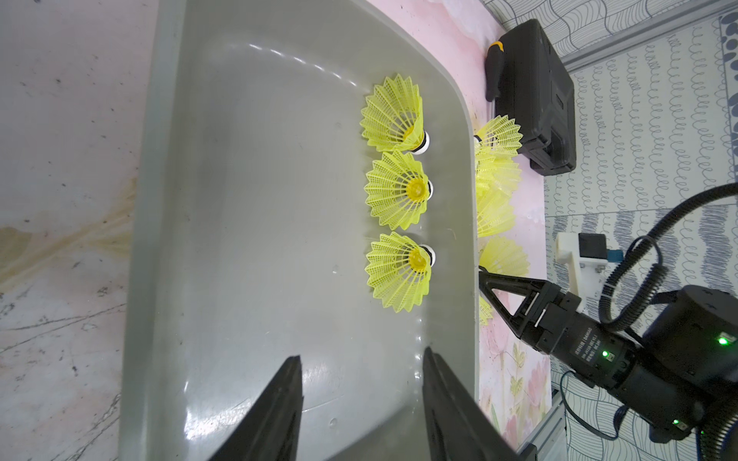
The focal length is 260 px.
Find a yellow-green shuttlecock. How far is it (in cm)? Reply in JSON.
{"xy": [398, 269], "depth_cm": 25.6}
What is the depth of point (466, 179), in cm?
26.1
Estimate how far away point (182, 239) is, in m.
0.15
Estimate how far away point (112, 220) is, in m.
0.14
